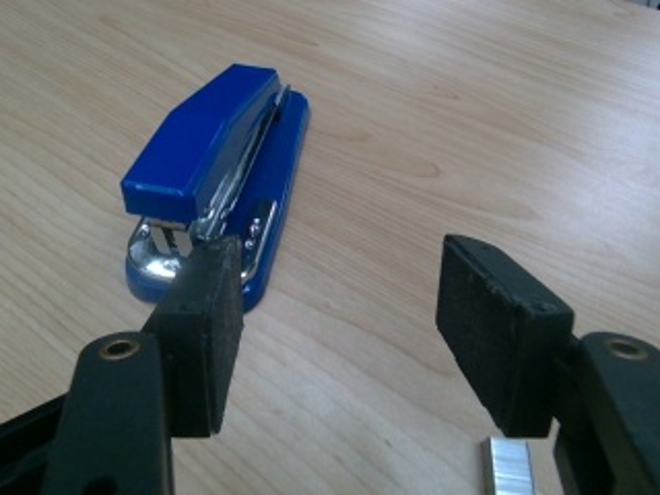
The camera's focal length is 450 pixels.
The nearer to the camera, of the surface at column 295, row 79 and the single blue stapler located at column 215, row 163, is the single blue stapler located at column 215, row 163.
In this photo, of the surface at column 157, row 364 and the surface at column 611, row 85, the one closer to the camera is the surface at column 157, row 364.
The surface at column 444, row 397 has a depth from the camera of six inches.
The distance from the surface at column 611, row 85 to the single blue stapler located at column 215, row 163 is ten inches.
Given the surface at column 349, row 366 and the surface at column 100, row 409, the farther one from the lens is the surface at column 349, row 366.
The distance between the lens and the surface at column 549, row 450 is six inches.
